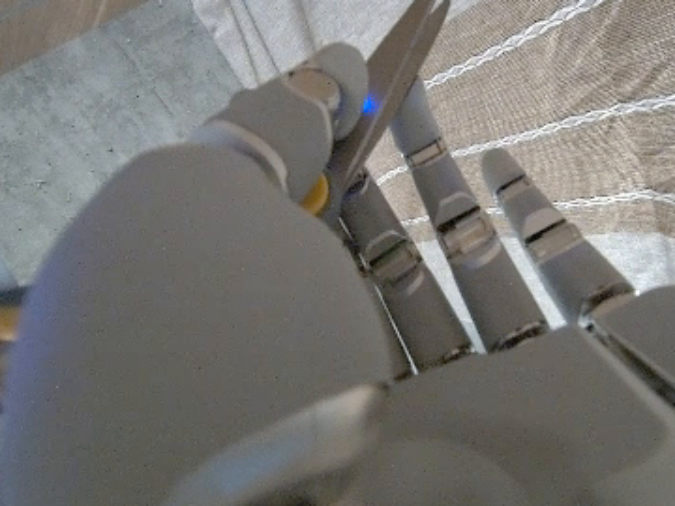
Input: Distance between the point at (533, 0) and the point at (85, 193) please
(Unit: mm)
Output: 724
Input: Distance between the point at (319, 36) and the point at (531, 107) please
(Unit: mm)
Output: 348
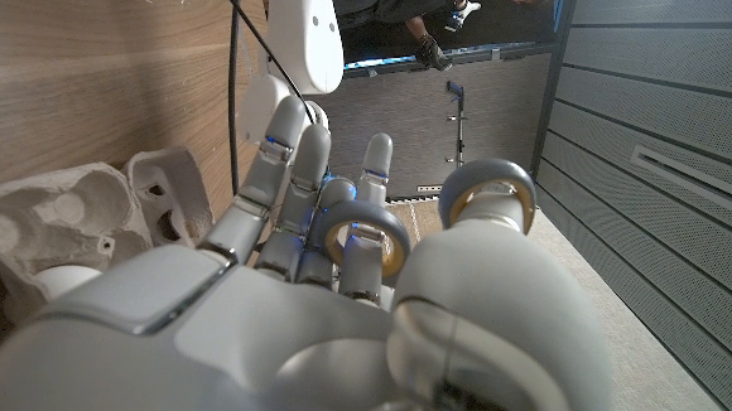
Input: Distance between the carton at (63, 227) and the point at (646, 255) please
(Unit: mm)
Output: 1987
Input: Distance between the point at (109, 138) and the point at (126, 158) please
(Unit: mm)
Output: 23
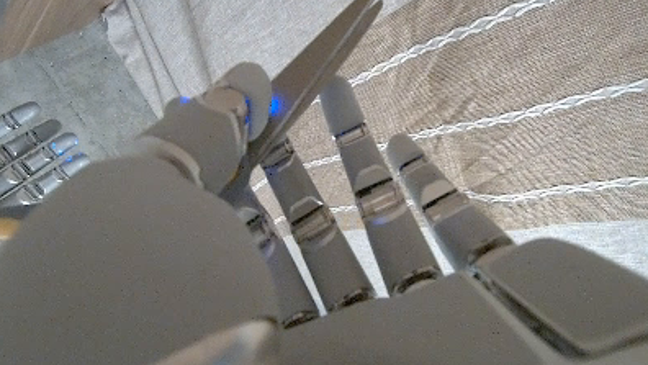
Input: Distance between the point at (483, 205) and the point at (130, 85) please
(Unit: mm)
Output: 799
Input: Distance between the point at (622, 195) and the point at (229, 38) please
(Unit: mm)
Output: 602
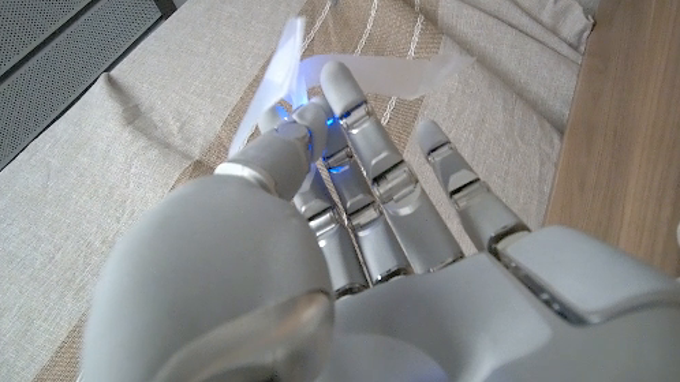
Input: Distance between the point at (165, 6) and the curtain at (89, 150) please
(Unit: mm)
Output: 1177
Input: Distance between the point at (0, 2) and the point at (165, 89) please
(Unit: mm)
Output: 863
